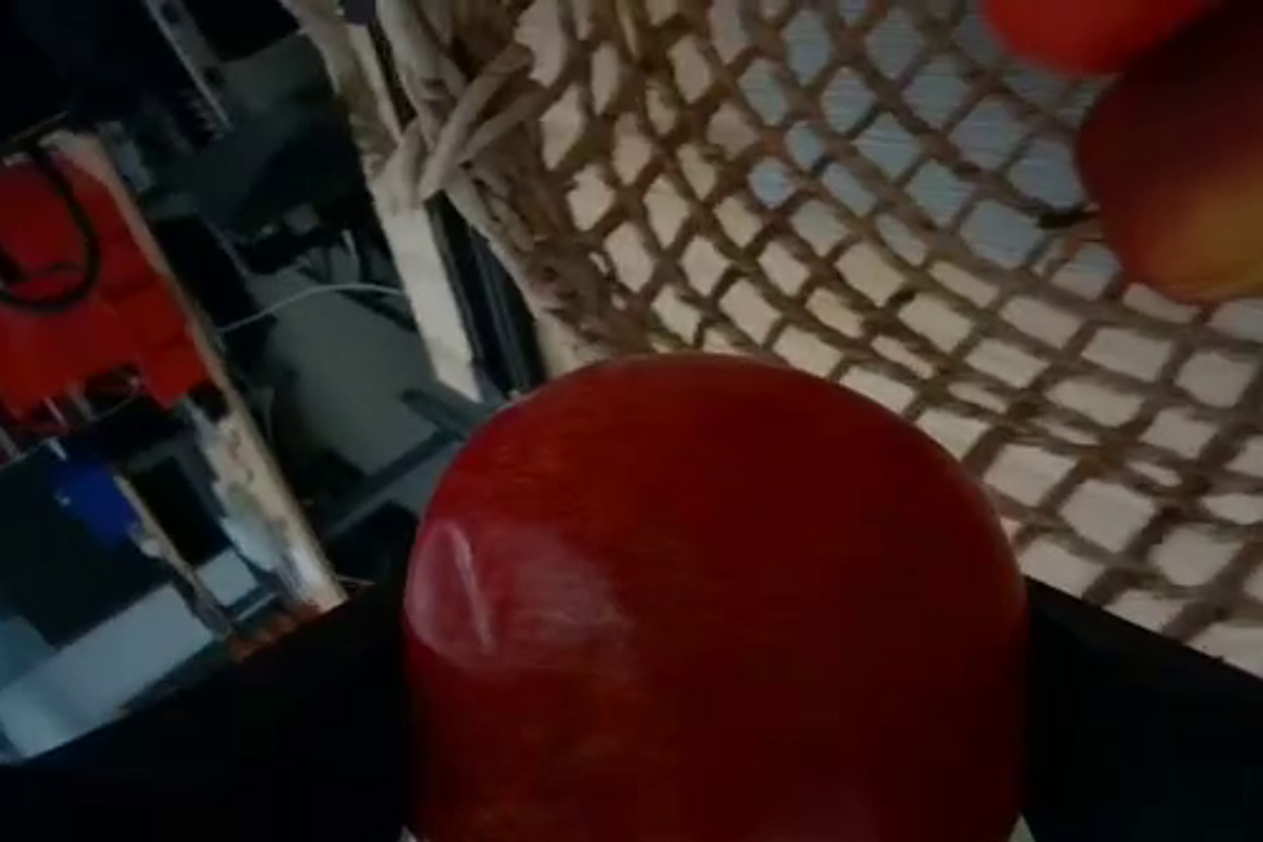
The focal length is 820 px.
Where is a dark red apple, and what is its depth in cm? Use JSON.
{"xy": [714, 613], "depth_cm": 7.7}
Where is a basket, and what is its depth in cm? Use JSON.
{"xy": [757, 177], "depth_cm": 27.5}
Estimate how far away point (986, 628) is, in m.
0.08
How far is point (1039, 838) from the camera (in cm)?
8.7
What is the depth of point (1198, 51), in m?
0.20
